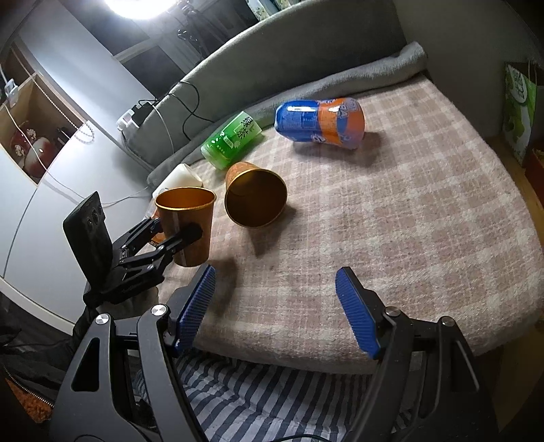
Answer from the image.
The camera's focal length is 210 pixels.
What's the z-distance of the green bottle located at (231, 139) from the camera (millimetres)?
Answer: Roughly 379 millimeters
What's the z-distance of the checked blanket located at (408, 221) from the camera (millimetres)?
Answer: Roughly 162 millimeters
What's the z-distance of the spot at (279, 195) from the camera (millimetres)?
Answer: Roughly 257 millimeters
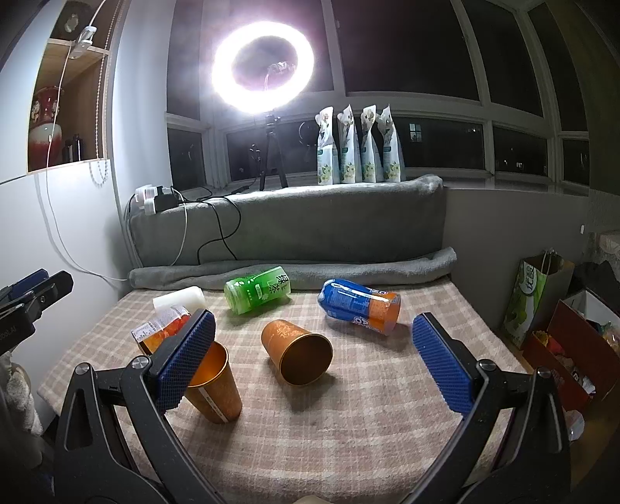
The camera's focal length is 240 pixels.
What's the z-distance of the blue-orange bottle located at (360, 306) from the camera (millimetres)?
Answer: Roughly 338 millimeters
What's the z-distance of the white cup located at (179, 298) from the camera (millimetres)?
Answer: Roughly 369 millimeters
What's the z-distance of the checked table located at (348, 426) from the camera (millimetres)?
Answer: Roughly 198 millimeters
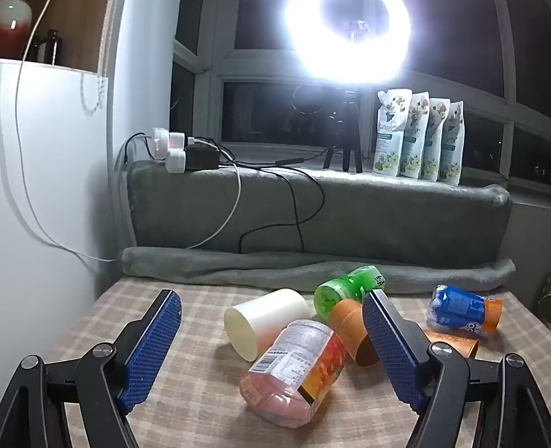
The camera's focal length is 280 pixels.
What's the z-distance of the green-wrapped cup located at (346, 291) from the camera (millimetres)?
Answer: Roughly 391 millimeters
What's the z-distance of the white cup located at (266, 321) from the camera (millimetres)?
Answer: Roughly 316 millimeters
What's the z-distance of the spot at (219, 48) from the camera (millimetres)?
Answer: Roughly 1073 millimeters
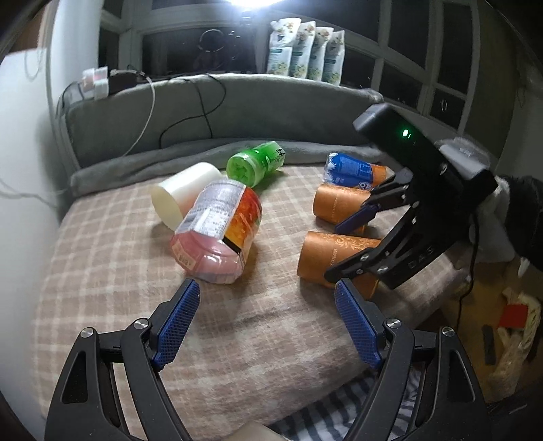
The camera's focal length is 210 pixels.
What's the z-distance of the grey padded ledge located at (238, 112) from the camera (millimetres)?
Answer: Roughly 406 millimeters
What's the z-distance of the spot at (324, 279) from the camera (millimetres)?
Answer: Roughly 205 millimeters
What's the z-distance of the spot at (384, 260) from the camera (millimetres)?
Answer: Roughly 136 millimeters
